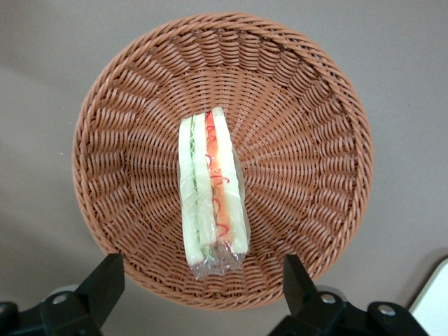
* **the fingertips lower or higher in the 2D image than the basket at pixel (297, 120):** Lower
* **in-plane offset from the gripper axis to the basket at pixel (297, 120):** Right by 90 millimetres and up by 84 millimetres
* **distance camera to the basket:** 292 millimetres
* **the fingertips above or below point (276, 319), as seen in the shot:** Above
